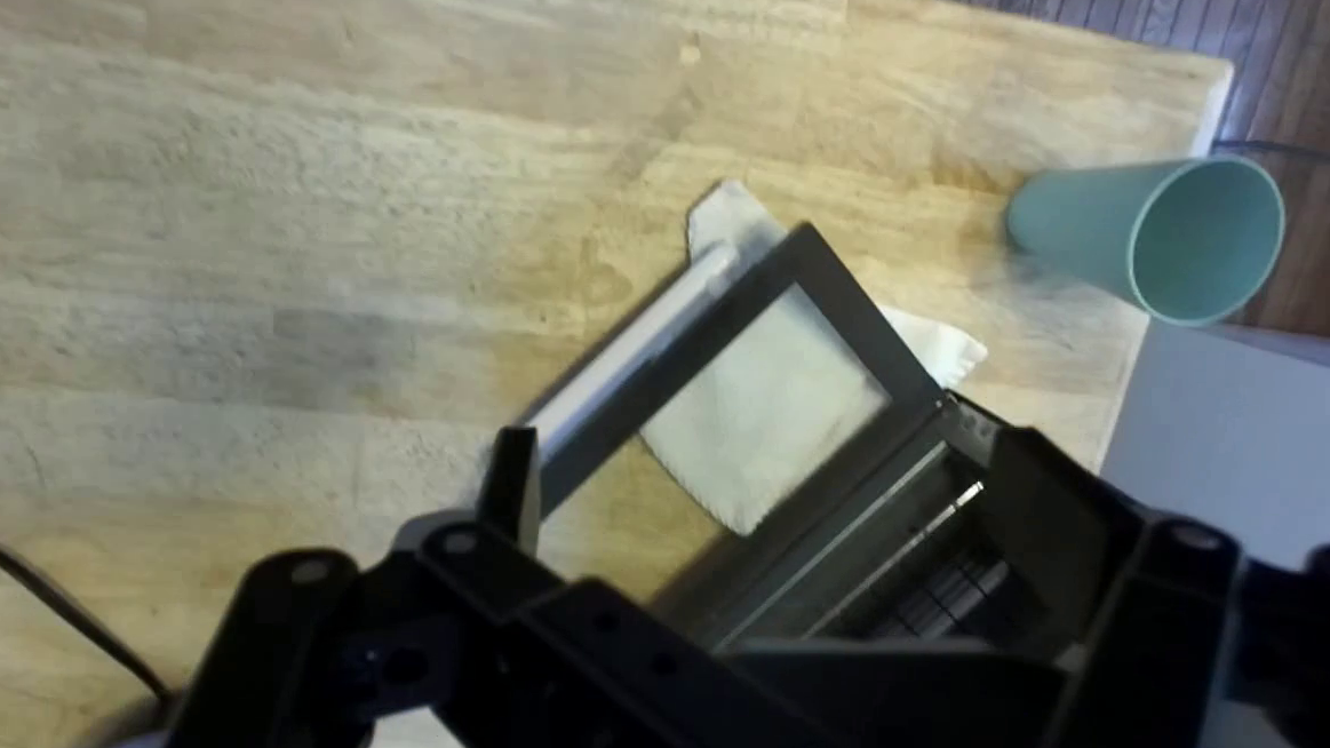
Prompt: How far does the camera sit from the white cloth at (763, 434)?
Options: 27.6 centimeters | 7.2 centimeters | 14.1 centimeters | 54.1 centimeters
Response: 54.1 centimeters

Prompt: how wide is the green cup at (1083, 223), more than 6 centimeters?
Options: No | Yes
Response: Yes

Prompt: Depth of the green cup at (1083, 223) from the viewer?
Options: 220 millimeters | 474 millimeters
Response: 474 millimeters

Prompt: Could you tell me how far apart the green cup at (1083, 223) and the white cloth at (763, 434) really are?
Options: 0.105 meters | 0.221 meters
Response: 0.221 meters

